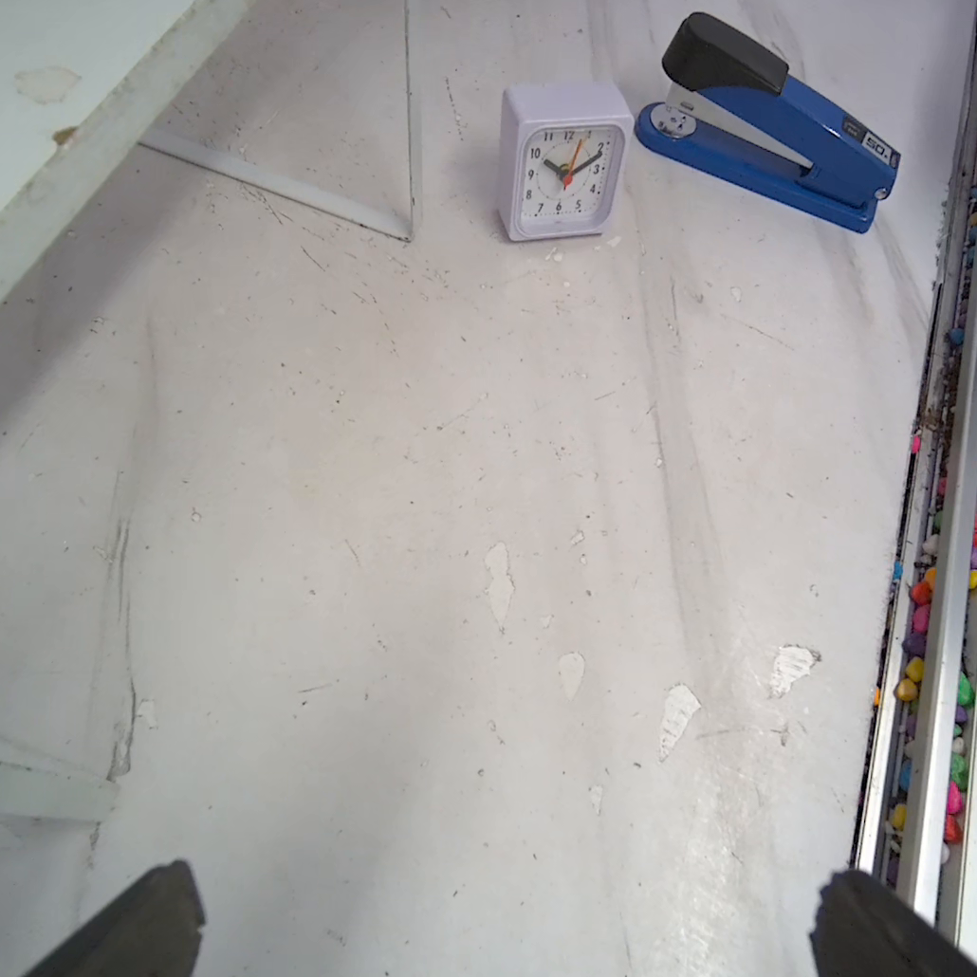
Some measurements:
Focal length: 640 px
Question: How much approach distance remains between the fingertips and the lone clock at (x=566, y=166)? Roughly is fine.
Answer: 12 inches

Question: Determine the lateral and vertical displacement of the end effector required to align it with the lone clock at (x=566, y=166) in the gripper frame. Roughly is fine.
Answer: 1 inch to the right / 4 inches up

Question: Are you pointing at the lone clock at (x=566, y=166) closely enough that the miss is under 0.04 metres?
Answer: no

